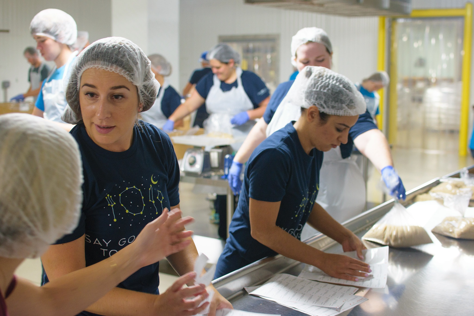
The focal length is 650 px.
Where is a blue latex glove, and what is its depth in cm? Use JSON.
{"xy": [235, 177], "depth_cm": 300.9}
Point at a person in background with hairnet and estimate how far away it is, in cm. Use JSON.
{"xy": [295, 181], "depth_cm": 193.0}
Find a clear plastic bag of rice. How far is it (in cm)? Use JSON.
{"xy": [397, 229], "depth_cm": 213.7}
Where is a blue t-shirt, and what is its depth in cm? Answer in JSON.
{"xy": [276, 186], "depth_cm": 185.3}
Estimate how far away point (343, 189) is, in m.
2.844
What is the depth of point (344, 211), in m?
2.842
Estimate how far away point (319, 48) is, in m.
2.678
